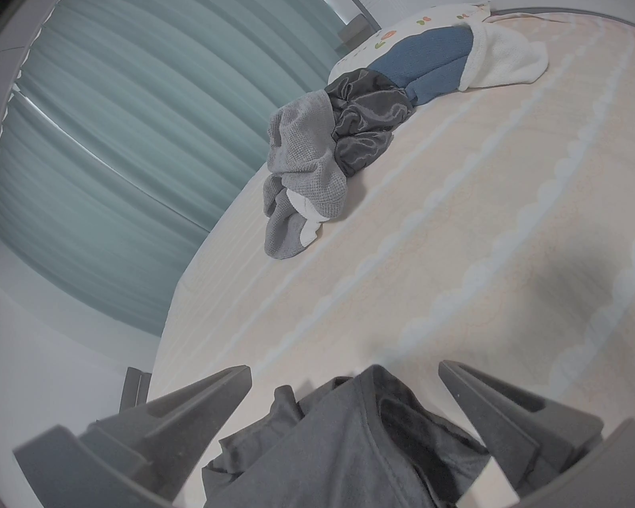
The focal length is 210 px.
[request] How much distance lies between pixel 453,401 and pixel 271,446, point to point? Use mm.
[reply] Roughly 148 millimeters.
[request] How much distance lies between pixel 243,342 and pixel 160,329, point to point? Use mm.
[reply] Roughly 2522 millimeters.
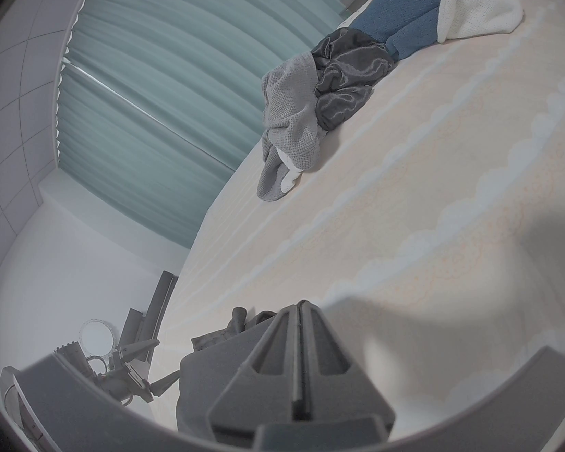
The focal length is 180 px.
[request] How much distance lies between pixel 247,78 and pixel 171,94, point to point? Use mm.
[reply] Roughly 651 millimeters.
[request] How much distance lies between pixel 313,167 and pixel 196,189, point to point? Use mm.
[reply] Roughly 1860 millimeters.
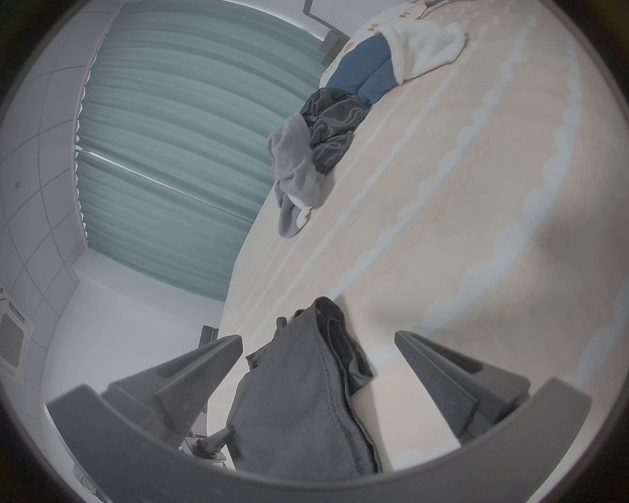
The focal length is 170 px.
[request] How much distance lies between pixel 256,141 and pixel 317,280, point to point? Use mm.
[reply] Roughly 1441 millimeters.
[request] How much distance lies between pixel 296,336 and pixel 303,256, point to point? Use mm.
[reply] Roughly 133 millimeters.
